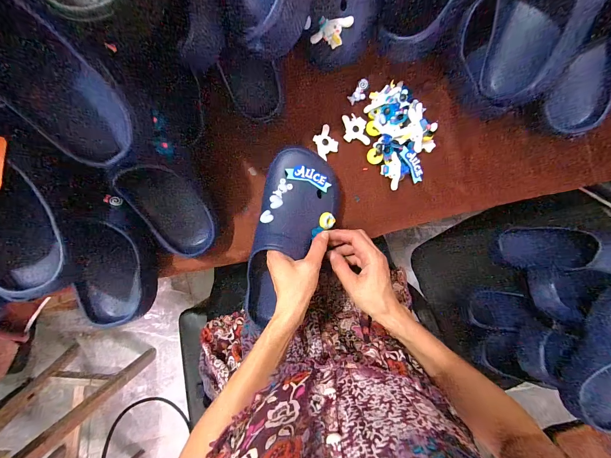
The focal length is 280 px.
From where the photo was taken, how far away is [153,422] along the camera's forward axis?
110.0 cm

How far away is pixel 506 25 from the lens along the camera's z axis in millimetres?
379

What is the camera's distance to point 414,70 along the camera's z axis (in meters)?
0.457

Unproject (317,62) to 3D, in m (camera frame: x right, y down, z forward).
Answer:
(0.018, -0.247, 0.419)

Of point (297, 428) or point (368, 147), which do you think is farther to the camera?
point (368, 147)

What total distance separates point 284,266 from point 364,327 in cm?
20.6

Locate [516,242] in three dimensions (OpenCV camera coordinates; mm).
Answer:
(454, 29, 607)

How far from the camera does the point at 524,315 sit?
0.567m

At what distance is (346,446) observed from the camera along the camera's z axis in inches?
8.99

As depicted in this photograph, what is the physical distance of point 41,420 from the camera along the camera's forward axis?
122.8cm

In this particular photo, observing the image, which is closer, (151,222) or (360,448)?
(360,448)

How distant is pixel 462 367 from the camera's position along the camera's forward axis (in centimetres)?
35.1

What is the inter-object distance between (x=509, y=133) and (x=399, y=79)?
0.202 meters

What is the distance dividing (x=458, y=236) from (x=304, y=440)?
0.613m

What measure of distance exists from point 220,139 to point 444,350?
41.9 cm

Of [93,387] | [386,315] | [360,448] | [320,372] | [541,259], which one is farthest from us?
[93,387]

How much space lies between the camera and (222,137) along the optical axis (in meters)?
0.410

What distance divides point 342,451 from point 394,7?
504 millimetres

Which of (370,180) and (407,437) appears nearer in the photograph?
(407,437)

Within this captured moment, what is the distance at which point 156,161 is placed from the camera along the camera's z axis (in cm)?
34.8

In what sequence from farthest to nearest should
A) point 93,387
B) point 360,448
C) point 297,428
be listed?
point 93,387, point 297,428, point 360,448

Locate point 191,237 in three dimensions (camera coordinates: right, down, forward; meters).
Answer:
(-0.164, 0.013, 0.404)

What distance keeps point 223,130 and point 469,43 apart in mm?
383
